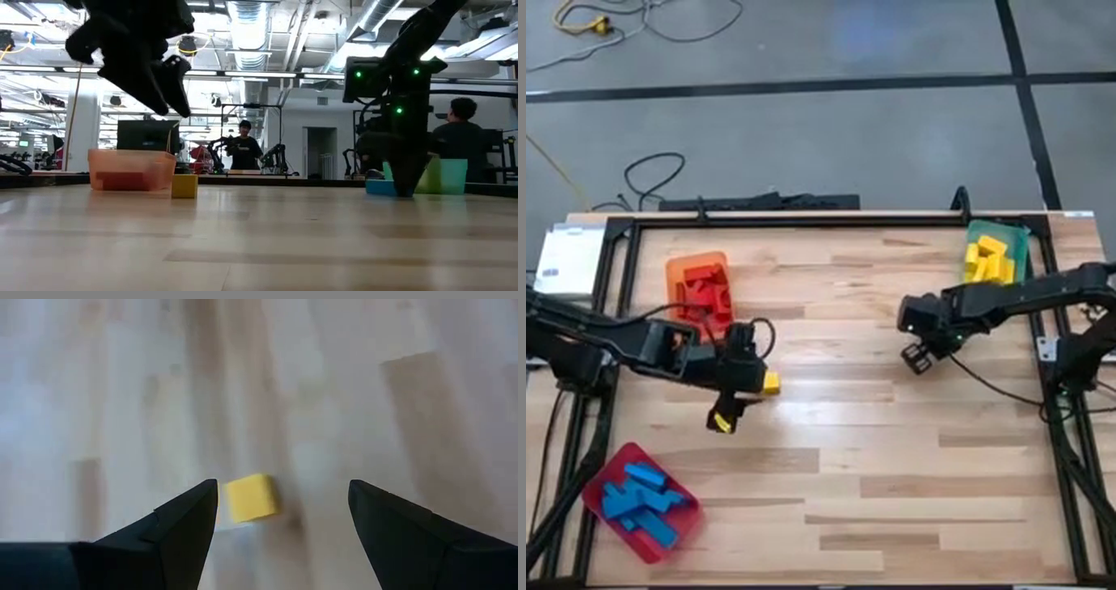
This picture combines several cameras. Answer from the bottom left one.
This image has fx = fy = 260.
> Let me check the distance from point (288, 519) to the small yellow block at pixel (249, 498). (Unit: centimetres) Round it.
4 cm
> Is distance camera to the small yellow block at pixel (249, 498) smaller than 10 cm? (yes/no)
no
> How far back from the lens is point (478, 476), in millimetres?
192 mm
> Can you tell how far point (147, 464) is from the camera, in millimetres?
235 mm
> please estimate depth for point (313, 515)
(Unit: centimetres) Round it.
20 cm
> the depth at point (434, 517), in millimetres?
72 mm
